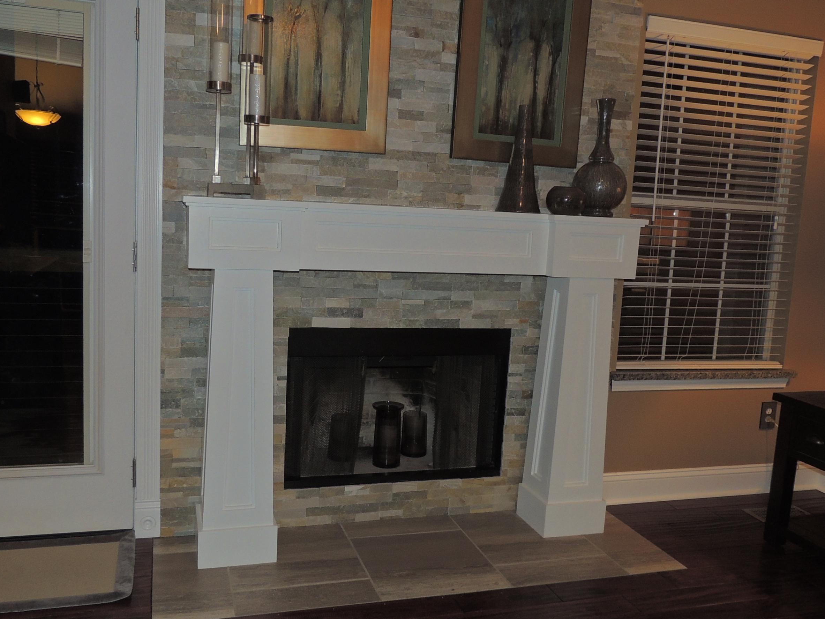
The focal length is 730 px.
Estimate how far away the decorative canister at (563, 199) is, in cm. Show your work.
Endpoints: (545, 200), (585, 200)
Actual size ≈ 14.7 cm
Size in pixels = 585 − 545 = 40 px
Distance = focal length × actual size / size in pixels = 730 × 14.7 / 40 = 268.3 cm
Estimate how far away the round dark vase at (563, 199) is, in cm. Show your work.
Endpoints: (546, 200), (584, 200)
Actual size ≈ 14.6 cm
Size in pixels = 584 − 546 = 38 px
Distance = focal length × actual size / size in pixels = 730 × 14.6 / 38 = 280.5 cm
